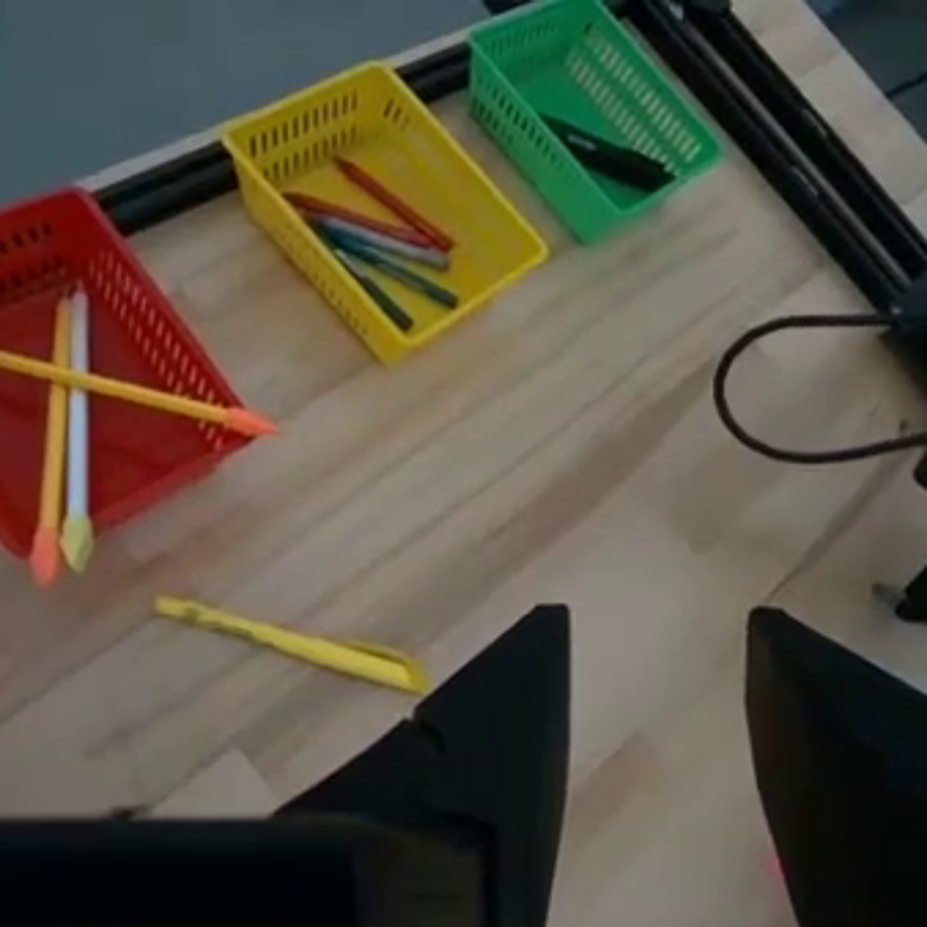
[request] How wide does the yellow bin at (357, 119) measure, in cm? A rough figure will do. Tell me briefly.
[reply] About 15 cm.
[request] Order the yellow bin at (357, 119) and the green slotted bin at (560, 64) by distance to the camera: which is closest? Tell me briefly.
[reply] I'd say the yellow bin.
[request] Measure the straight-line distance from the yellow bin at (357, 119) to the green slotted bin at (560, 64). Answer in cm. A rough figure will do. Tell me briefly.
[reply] About 18 cm.
